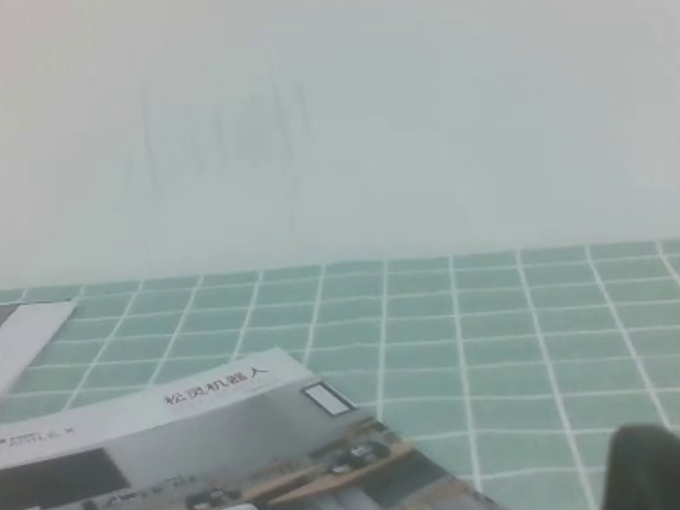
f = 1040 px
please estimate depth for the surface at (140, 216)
81.5 cm

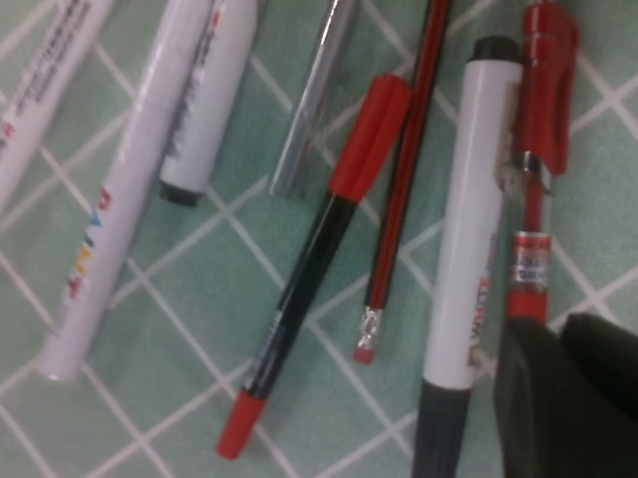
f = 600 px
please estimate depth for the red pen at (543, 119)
18.6 cm

